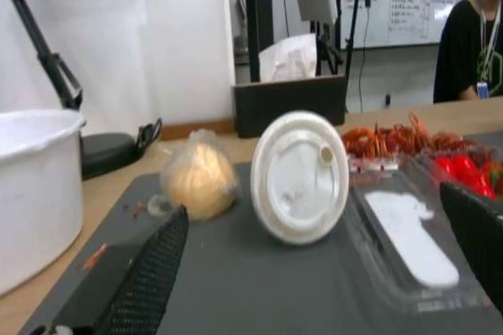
A straight line from the white lid to the large white bowl would be 8.8 inches long.
The true width of the white lid is 3.4 inches.
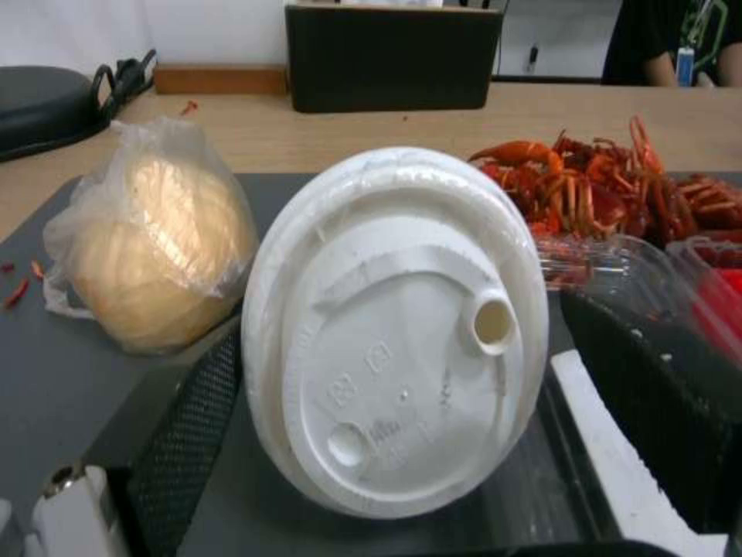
The true width of the white-lidded blue-white cup is 3.2 inches.
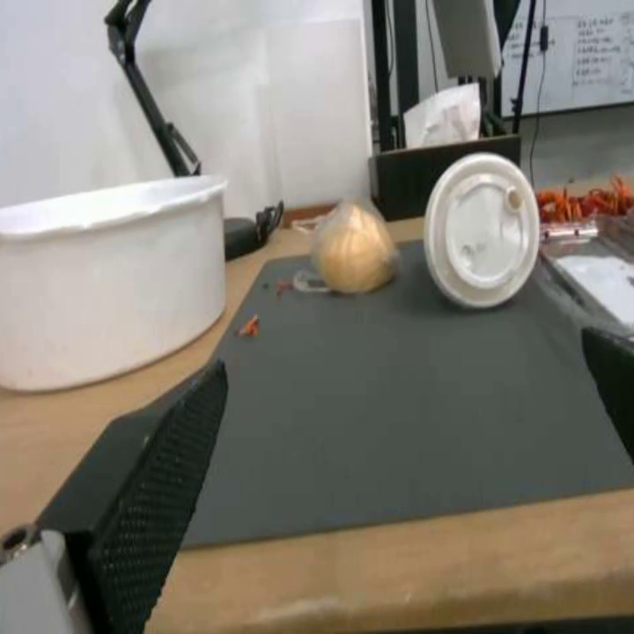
The true width of the blue-white cup is 3.4 inches.
